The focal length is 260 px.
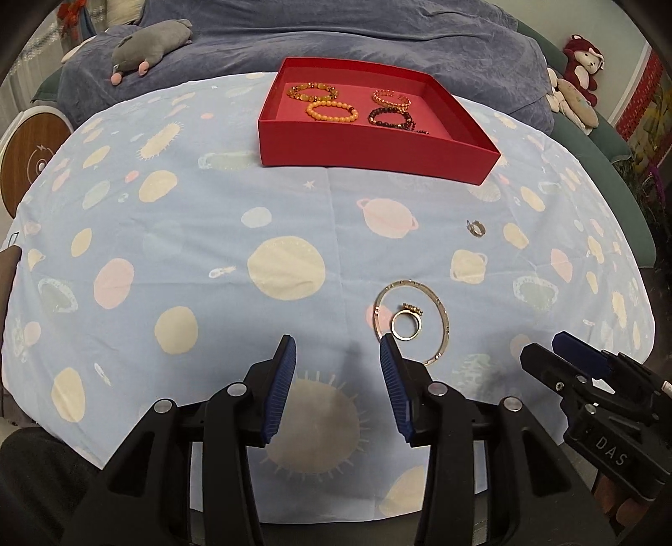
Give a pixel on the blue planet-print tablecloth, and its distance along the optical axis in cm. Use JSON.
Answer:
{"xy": [210, 235], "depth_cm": 18.0}

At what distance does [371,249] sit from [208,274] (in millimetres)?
119

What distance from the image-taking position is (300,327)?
15.6 centimetres

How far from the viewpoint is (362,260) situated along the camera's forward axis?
0.184 meters

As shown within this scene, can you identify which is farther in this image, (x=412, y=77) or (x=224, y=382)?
(x=412, y=77)

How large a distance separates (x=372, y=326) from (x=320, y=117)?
0.245m

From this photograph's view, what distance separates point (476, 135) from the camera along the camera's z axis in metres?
0.242

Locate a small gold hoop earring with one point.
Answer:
(477, 228)

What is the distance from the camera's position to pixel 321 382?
14.2 cm

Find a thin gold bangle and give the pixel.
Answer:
(412,321)

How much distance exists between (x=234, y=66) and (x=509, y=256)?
2.983 feet

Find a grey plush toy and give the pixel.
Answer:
[151,44]

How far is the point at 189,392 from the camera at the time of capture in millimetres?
127

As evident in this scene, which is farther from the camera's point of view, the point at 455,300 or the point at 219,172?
the point at 219,172

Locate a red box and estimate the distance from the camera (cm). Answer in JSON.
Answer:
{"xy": [370, 145], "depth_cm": 20.7}

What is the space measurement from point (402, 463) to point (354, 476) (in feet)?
0.099

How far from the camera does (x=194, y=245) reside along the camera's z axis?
0.571ft

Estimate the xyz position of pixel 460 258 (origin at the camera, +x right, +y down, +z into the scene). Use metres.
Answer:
(0.102, -0.012, 0.196)

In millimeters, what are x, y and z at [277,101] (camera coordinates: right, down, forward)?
(-74, -214, 267)

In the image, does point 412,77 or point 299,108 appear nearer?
point 299,108

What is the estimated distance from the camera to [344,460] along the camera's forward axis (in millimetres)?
120

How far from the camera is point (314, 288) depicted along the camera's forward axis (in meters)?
0.170
